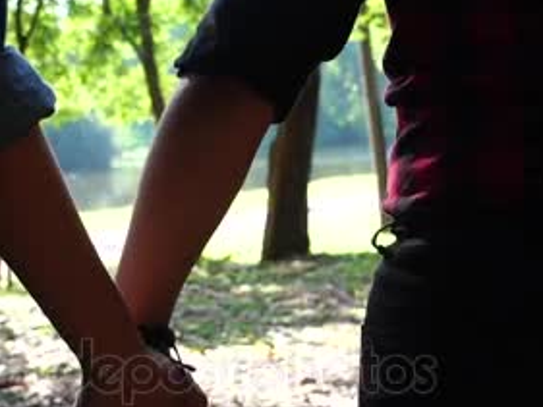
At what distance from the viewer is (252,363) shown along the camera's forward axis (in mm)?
8118

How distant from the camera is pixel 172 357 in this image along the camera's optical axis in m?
1.67

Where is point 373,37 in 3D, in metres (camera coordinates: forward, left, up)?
(17.27, -1.32, 2.14)

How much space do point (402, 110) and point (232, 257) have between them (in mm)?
14615

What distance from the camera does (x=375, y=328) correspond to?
4.93 ft

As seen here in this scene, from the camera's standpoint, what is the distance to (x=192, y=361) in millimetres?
8461

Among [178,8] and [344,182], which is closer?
[178,8]

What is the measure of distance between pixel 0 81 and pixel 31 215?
146 mm

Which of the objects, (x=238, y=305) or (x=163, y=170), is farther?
(x=238, y=305)

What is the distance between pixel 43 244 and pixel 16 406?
600 centimetres

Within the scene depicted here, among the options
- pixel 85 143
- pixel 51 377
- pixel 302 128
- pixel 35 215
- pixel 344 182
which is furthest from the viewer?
pixel 85 143

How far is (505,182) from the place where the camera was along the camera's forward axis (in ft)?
4.53

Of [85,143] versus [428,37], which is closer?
[428,37]

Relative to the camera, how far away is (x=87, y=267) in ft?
4.62

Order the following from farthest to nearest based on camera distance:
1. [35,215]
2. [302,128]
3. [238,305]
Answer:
1. [302,128]
2. [238,305]
3. [35,215]

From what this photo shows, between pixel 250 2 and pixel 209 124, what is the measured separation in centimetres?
17

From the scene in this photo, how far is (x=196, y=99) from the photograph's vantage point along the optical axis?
1.65 metres

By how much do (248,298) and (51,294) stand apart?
10088 millimetres

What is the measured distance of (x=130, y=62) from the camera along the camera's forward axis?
70.0ft

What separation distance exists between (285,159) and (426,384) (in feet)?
42.0

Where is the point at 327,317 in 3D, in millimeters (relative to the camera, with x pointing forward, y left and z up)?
(9955, -420, -854)

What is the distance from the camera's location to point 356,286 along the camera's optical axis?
38.1 ft

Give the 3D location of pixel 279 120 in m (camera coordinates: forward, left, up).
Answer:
(1.66, -0.01, 0.10)
